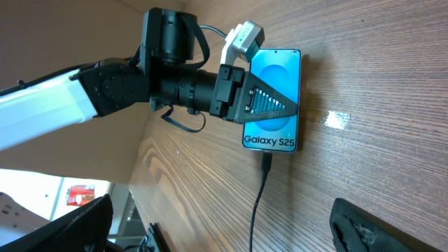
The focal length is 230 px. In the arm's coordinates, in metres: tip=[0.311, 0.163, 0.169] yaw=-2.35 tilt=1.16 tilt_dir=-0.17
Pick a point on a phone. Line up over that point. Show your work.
Phone: pixel (269, 135)
Spot straight below the gripper: (388, 218)
Offset right in the picture ≈ -0.100 m
Offset up in the picture ≈ 0.101 m
Picture right, in the arm's axes = (cos(yaw), sin(yaw)) = (cos(-2.35), sin(-2.35)) = (-0.703, -0.711)
Picture up, in the arm's axes = (-sin(yaw), cos(yaw)) = (0.711, -0.703)
Move = offset right · picture right + offset up · picture up = -0.100 · (-0.703, -0.711) + 0.101 · (0.711, -0.703) = (0.142, 0.000) m
New position = tip + move = (0.311, 0.163) + (0.142, 0.000) = (0.453, 0.163) m
Length of the move = √(0.142² + 0.000²) = 0.142 m
Lined up before the move (within 0.02 m)? 0.142 ≥ 0.02, so no
